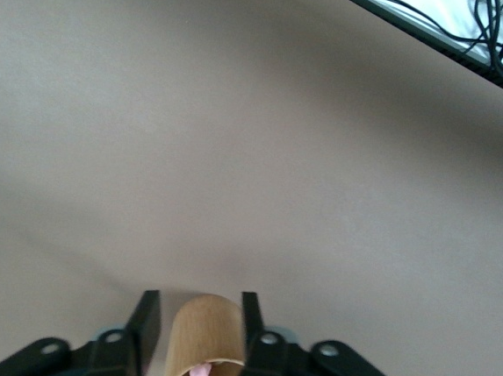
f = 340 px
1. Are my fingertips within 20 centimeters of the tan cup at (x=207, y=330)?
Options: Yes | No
Yes
